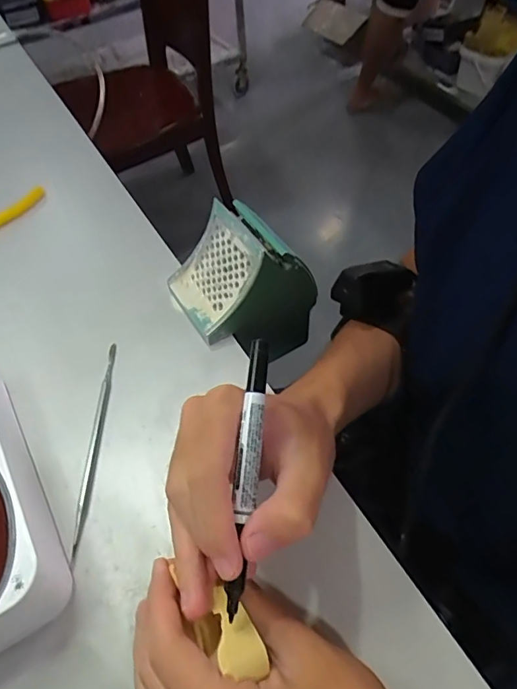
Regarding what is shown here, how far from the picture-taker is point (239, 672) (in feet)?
0.702

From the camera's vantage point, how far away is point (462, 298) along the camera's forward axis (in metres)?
0.337

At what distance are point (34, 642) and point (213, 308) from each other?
0.257 meters

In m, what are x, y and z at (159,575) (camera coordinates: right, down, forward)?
(-0.049, 0.114, 0.242)

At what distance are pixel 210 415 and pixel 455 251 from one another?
0.662 ft

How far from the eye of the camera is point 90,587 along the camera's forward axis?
11.77 inches

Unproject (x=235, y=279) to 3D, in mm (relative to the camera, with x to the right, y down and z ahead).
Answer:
(-18, -52, 389)

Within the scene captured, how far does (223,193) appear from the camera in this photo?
1561 millimetres

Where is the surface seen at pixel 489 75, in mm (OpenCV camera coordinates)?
(901, -1050, 1914)

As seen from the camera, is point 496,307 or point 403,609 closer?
point 403,609

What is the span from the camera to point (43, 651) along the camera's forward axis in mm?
281

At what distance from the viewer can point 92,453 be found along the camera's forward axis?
35.1 centimetres

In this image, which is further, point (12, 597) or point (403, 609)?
point (403, 609)

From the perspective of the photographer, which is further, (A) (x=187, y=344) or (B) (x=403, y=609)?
(A) (x=187, y=344)

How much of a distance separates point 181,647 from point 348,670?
77 millimetres

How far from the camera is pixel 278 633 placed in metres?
0.238

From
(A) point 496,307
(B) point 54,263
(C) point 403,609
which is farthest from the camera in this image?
(B) point 54,263

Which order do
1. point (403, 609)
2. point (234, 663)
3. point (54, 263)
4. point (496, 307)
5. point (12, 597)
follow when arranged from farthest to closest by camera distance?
point (54, 263) → point (496, 307) → point (403, 609) → point (12, 597) → point (234, 663)

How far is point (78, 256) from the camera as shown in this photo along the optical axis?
2.177 feet

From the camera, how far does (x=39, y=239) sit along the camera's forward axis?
0.596m

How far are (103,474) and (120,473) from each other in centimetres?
1.2

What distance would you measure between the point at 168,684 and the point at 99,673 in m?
0.092

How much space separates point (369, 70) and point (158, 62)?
3.166 ft
